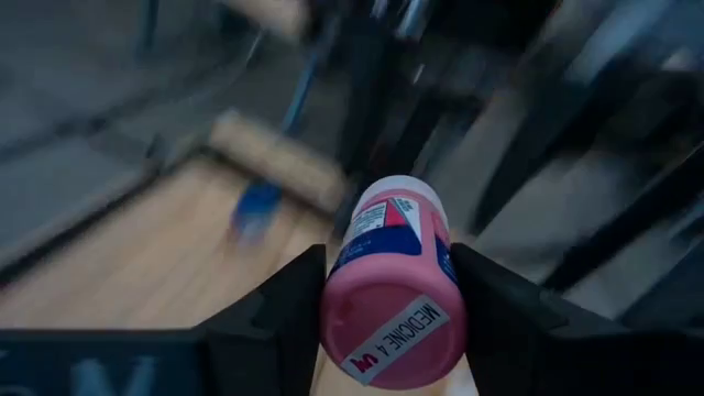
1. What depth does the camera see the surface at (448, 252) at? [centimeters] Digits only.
9.6
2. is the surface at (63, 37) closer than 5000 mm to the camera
yes
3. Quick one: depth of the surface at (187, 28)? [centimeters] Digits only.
338.5
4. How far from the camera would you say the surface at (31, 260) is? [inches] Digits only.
17.7
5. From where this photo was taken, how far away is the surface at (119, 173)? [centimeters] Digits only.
176.6
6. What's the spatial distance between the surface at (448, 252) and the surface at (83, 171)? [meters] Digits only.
2.073
